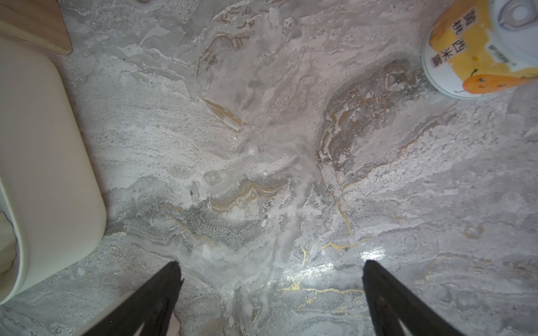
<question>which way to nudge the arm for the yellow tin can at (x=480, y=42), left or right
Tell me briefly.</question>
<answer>Right, I think.</answer>
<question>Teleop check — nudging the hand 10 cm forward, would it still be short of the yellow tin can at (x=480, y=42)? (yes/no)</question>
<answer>no</answer>
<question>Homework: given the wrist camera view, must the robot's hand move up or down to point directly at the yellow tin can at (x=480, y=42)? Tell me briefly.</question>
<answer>Camera frame says up.</answer>
